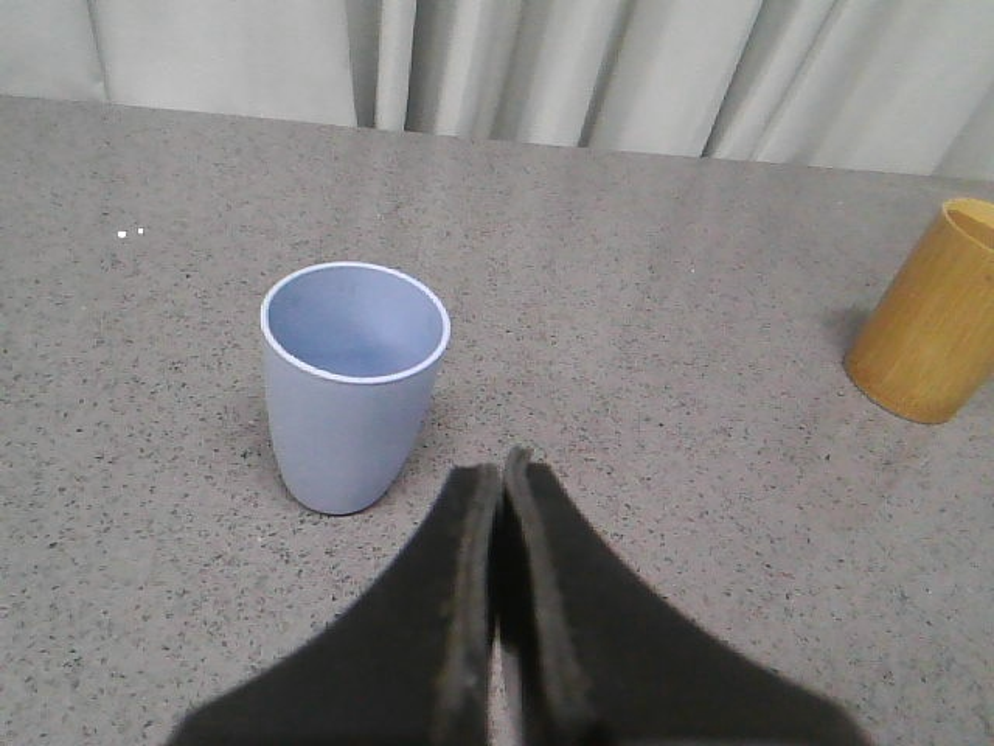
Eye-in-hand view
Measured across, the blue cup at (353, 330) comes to 67 mm.
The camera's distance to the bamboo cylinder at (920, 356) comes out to 492 mm.
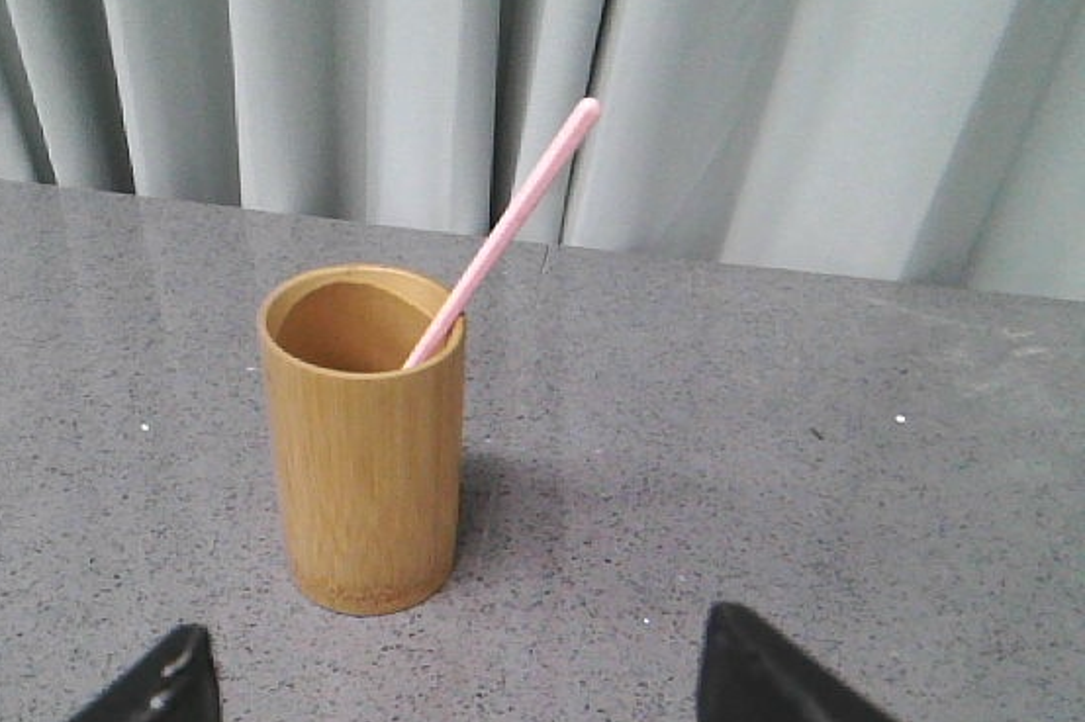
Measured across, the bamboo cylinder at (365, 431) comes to 73 mm.
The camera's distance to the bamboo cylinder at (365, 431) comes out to 347 mm.
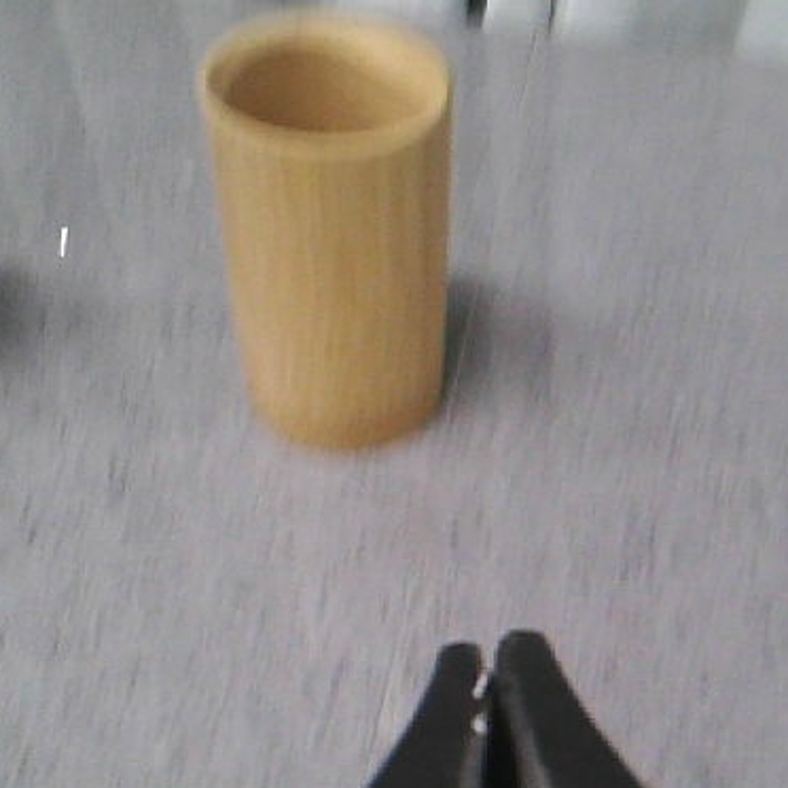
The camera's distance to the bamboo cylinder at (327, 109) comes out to 375 mm.
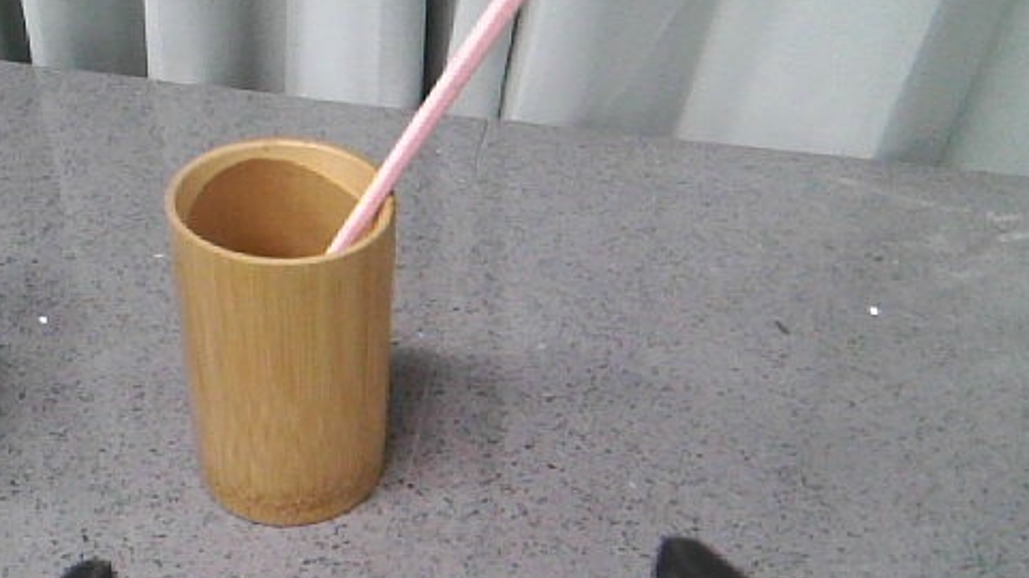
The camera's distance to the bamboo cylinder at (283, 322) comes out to 344 mm.
